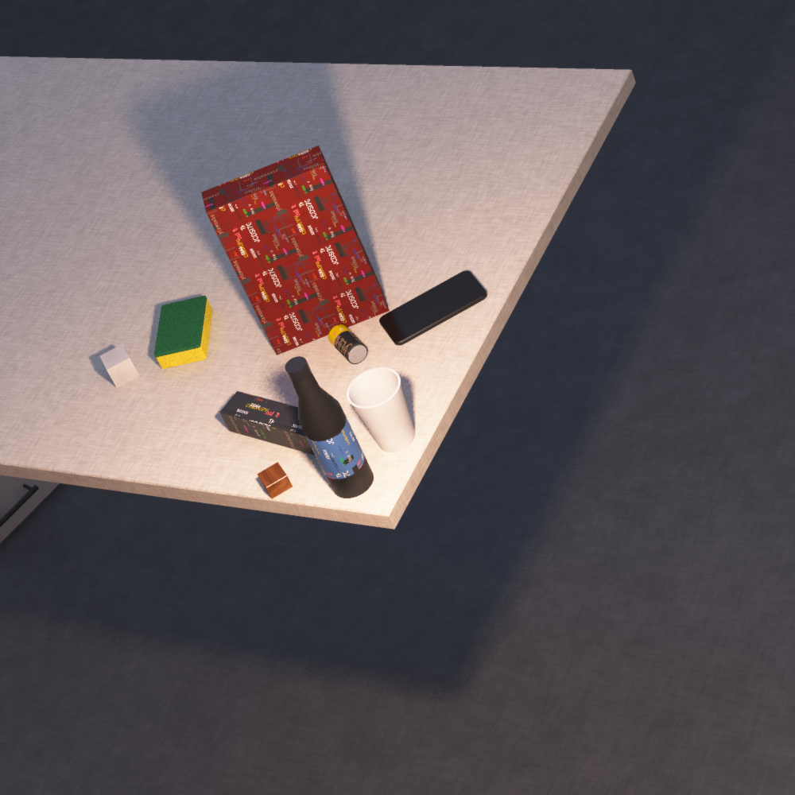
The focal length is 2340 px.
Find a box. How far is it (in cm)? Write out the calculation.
Position in the image: (295, 250)
Edges: (238, 276), (354, 225)
Size in the image = sqrt((354 - 238)^2 + (276 - 225)^2) = 127 px
Physical size: about 18.2 cm
Depth = focal length * physical size / size in the image = 2340 * 18.2 / 127 = 335.3 cm
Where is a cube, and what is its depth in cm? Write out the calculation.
Position in the image: (119, 366)
Edges: (111, 349), (127, 381)
Size in the image = sqrt((127 - 111)^2 + (381 - 349)^2) = 36 px
Physical size: about 5.4 cm
Depth = focal length * physical size / size in the image = 2340 * 5.4 / 36 = 351.0 cm
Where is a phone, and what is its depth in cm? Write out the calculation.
Position in the image: (432, 308)
Edges: (387, 333), (479, 282)
Size in the image = sqrt((479 - 387)^2 + (333 - 282)^2) = 105 px
Physical size: about 15.3 cm
Depth = focal length * physical size / size in the image = 2340 * 15.3 / 105 = 341.0 cm
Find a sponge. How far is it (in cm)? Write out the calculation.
Position in the image: (184, 332)
Edges: (158, 329), (209, 335)
Size in the image = sqrt((209 - 158)^2 + (335 - 329)^2) = 51 px
Physical size: about 8.2 cm
Depth = focal length * physical size / size in the image = 2340 * 8.2 / 51 = 376.2 cm
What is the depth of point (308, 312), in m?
3.408
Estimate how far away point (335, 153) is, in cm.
375.6
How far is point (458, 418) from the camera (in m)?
4.514
